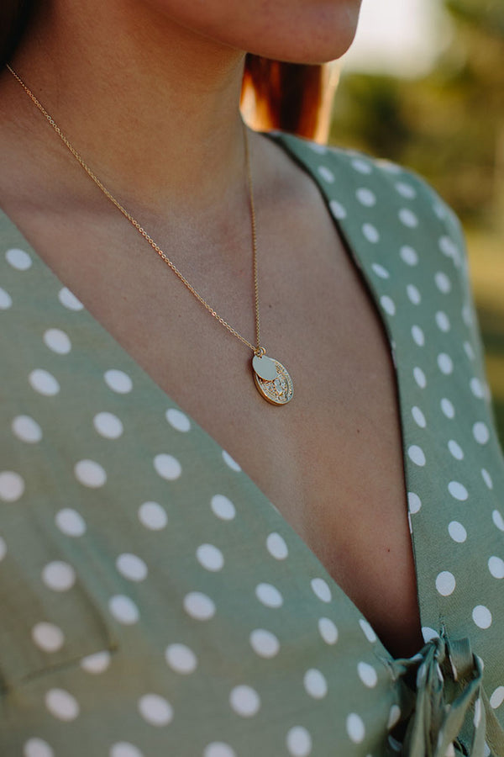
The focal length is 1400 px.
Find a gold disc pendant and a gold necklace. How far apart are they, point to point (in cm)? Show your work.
Gold disc pendant: at (272, 379), depth: about 58.3 cm
Gold necklace: at (261, 362), depth: about 58.6 cm
Gap in the image plane: about 0.9 cm
Depth gap = 58.6 - 58.3 = 0.3 cm
Straight-line distance = sqrt(gap in the image plane^2 + depth gap^2) = sqrt(0.9^2 + 0.3^2) = 0.9 cm
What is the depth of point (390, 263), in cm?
67.0
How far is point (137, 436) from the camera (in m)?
0.520
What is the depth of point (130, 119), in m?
0.591
